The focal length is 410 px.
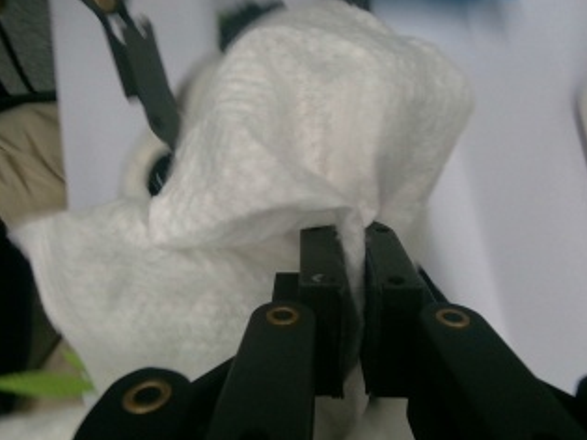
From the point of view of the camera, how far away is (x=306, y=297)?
0.076 m

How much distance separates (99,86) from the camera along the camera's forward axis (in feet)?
0.856

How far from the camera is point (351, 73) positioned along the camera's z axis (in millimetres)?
100

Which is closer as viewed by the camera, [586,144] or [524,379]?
[524,379]

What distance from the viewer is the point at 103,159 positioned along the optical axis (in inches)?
9.82

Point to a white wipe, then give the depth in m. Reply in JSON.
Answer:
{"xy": [282, 172], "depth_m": 0.091}

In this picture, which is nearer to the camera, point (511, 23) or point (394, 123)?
point (394, 123)

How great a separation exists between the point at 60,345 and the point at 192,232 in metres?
0.322

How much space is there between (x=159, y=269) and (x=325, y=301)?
1.98 inches

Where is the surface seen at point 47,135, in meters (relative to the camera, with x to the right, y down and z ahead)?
(-0.203, -0.070, 0.338)

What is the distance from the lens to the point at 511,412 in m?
0.048

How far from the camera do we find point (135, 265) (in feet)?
0.354

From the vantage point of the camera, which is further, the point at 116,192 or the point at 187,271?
the point at 116,192

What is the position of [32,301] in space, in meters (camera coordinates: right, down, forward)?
(-0.213, 0.066, 0.334)

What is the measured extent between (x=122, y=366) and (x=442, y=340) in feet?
0.269

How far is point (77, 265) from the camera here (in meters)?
0.110

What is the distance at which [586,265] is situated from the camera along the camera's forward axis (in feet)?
0.824

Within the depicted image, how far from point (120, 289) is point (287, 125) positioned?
0.061m
